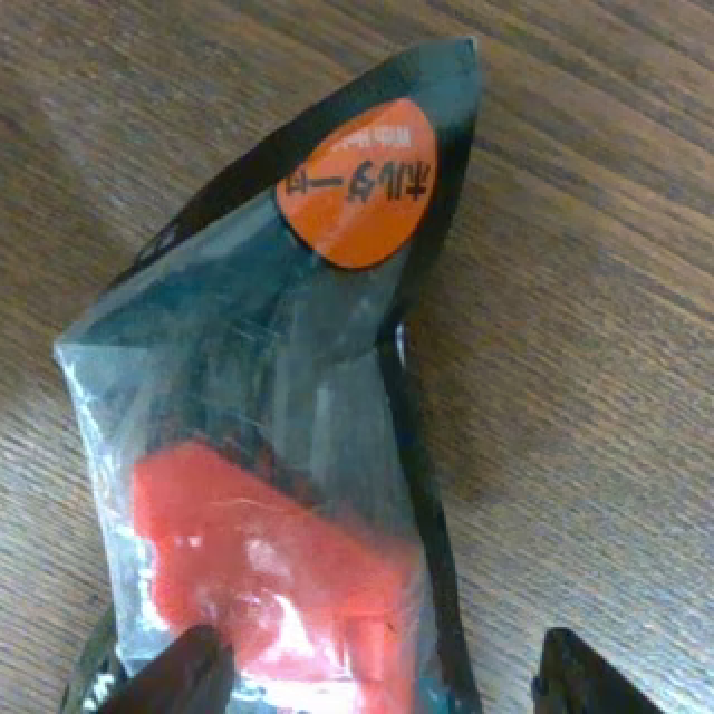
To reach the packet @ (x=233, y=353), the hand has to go left.
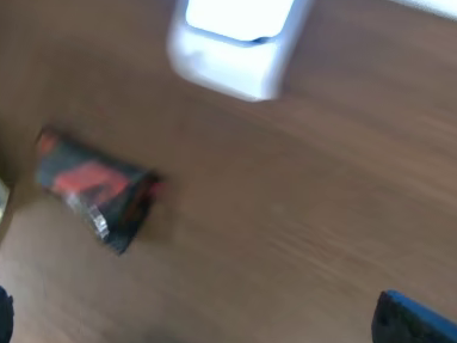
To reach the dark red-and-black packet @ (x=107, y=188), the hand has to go left.
